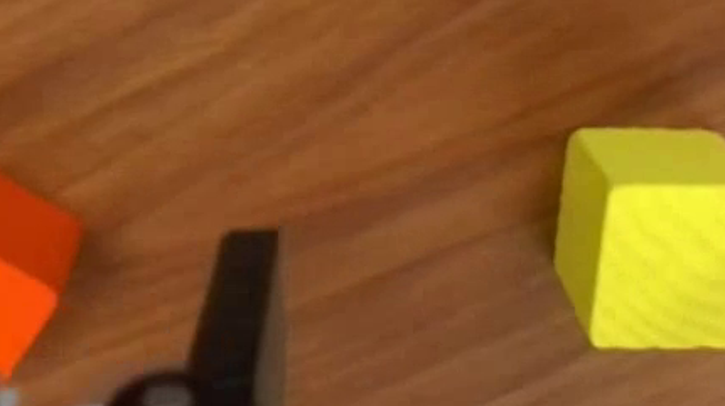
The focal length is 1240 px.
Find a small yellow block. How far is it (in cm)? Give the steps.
Location: (671, 204)
Edges: (667, 130), (667, 347)
Apparent size = 347 − 130 = 217 px
Actual size ≈ 3.7 cm
Distance = focal length × actual size / apparent size = 1240 × 3.7 / 217 = 21.1 cm
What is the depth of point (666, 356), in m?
0.242
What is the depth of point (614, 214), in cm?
19.5
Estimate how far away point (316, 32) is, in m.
0.214
